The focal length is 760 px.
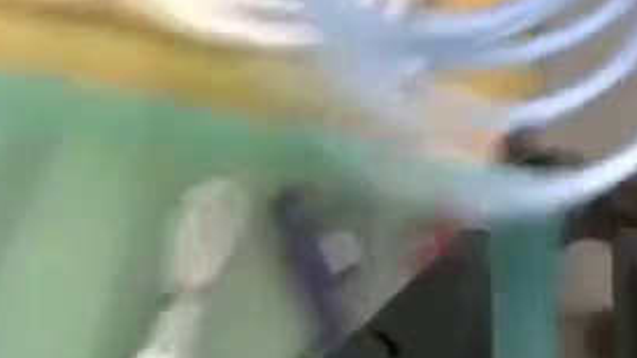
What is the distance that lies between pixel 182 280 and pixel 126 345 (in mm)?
34

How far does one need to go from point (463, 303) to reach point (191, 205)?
287mm

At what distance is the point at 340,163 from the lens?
351 millimetres

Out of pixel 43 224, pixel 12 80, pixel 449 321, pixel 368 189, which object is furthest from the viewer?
pixel 368 189

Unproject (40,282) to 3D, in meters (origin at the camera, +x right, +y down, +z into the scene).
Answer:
(-0.110, 0.041, 0.339)

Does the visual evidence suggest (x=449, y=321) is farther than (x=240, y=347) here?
No

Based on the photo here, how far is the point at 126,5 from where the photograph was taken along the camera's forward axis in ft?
1.132

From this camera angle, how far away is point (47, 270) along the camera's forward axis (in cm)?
34.1

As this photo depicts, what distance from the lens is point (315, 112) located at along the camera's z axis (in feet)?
1.097

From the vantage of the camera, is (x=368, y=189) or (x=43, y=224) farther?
(x=368, y=189)

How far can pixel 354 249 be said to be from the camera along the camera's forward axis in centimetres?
37.9

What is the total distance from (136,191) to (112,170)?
0.013m

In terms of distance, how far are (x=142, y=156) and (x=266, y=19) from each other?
8.3 cm

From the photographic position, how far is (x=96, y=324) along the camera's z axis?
343 mm

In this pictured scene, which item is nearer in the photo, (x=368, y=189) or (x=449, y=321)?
(x=449, y=321)

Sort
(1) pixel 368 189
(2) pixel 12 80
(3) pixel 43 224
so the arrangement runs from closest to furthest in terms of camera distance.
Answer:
(2) pixel 12 80 < (3) pixel 43 224 < (1) pixel 368 189

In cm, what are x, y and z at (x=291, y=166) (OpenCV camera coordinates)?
(-1.1, -0.6, 36.4)

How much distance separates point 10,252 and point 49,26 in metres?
0.098

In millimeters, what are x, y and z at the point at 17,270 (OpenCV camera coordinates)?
(-118, 36, 337)

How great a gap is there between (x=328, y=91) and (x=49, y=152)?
4.64 inches

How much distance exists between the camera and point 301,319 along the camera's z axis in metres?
0.371

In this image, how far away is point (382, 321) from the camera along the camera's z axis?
77 millimetres

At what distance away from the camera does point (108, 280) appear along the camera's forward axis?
1.140 feet
